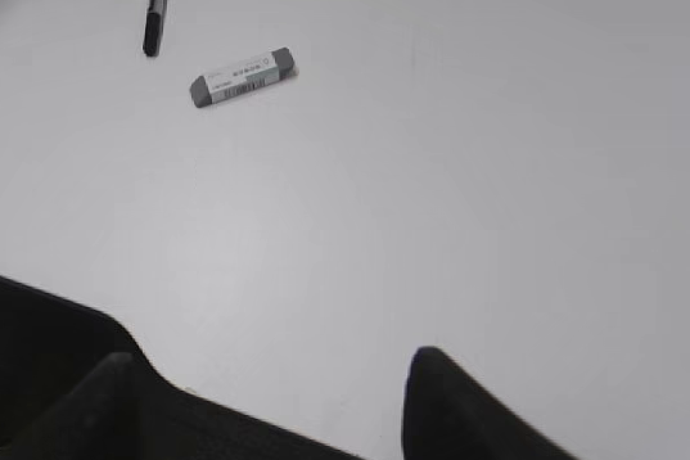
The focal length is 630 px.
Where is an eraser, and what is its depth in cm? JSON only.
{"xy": [242, 76], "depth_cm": 37.6}
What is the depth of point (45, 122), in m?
0.383
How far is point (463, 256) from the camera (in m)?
0.339
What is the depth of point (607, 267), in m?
0.333
